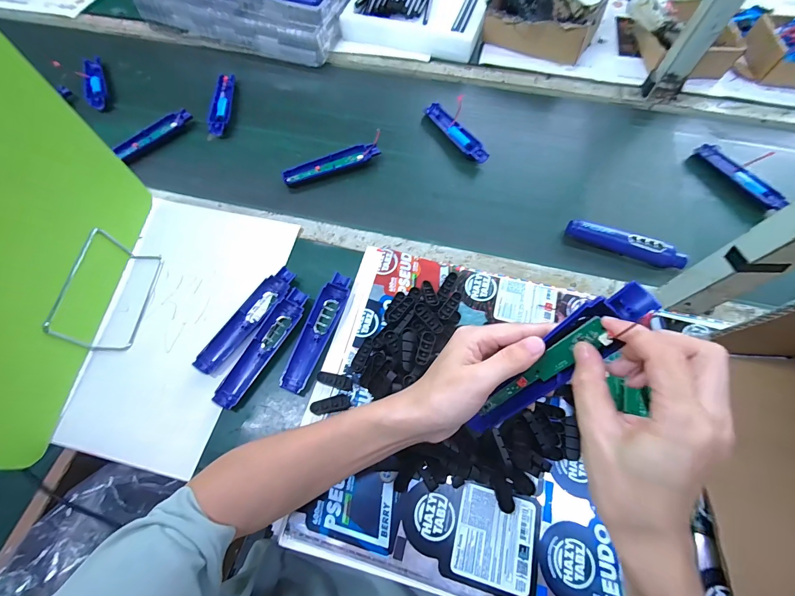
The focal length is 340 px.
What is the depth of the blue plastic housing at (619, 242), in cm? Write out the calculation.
Endpoints: (567, 224), (686, 264)
Actual size ≈ 19.0 cm
Size in the image = √((686 - 567)² + (264 - 224)²) = 126 px
Depth = focal length × actual size / size in the image = 340 × 19.0 / 126 = 51.3 cm
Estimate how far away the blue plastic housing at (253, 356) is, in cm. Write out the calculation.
Endpoints: (302, 292), (218, 405)
Actual size ≈ 18.7 cm
Size in the image = √((302 - 218)² + (405 - 292)²) = 141 px
Depth = focal length × actual size / size in the image = 340 × 18.7 / 141 = 45.1 cm
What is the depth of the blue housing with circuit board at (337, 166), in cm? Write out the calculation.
Endpoints: (282, 180), (378, 148)
Actual size ≈ 17.6 cm
Size in the image = √((378 - 282)² + (180 - 148)²) = 101 px
Depth = focal length × actual size / size in the image = 340 × 17.6 / 101 = 59.2 cm
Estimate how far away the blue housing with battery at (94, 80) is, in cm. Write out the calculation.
Endpoints: (91, 59), (99, 111)
Actual size ≈ 10.8 cm
Size in the image = √((99 - 91)² + (111 - 59)²) = 53 px
Depth = focal length × actual size / size in the image = 340 × 10.8 / 53 = 69.3 cm
